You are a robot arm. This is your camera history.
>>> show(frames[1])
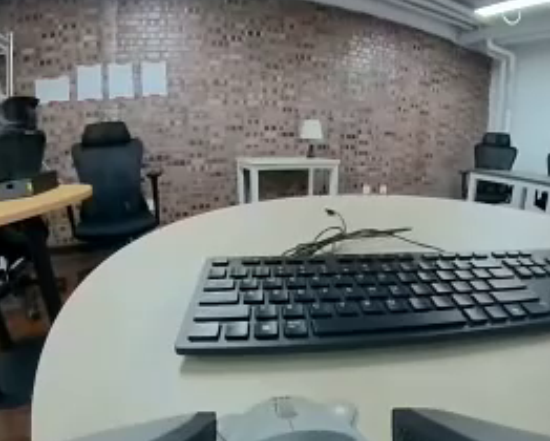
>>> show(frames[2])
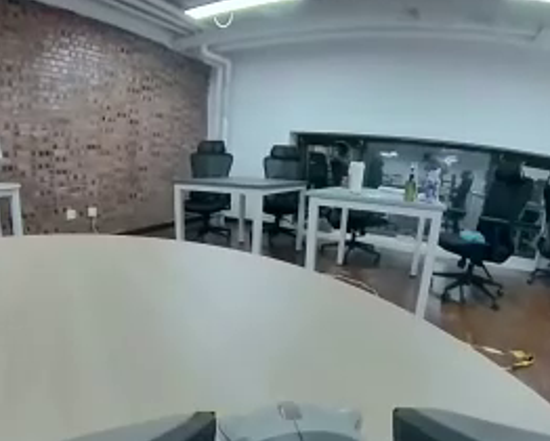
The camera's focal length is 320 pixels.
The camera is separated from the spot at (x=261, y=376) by 0.19 m.
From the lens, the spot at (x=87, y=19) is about 2.76 m away.
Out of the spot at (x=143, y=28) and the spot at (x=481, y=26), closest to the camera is the spot at (x=481, y=26).
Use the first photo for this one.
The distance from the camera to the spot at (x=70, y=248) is 2.71 m.
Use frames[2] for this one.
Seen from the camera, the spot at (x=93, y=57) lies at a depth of 2.93 m.
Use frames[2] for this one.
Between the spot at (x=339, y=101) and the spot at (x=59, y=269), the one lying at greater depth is the spot at (x=339, y=101).
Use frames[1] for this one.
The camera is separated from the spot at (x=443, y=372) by 0.17 m.
